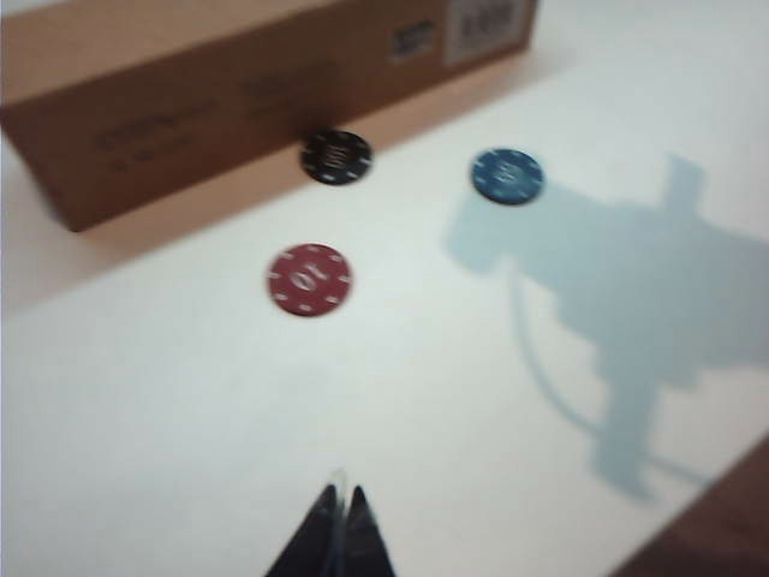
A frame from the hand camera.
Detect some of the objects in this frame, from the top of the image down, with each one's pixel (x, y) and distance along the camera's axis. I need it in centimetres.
- brown cardboard box: [115, 107]; 22.7 cm
- black poker chip: [329, 156]; 28.9 cm
- blue poker chip: [502, 176]; 28.7 cm
- red poker chip: [304, 279]; 24.5 cm

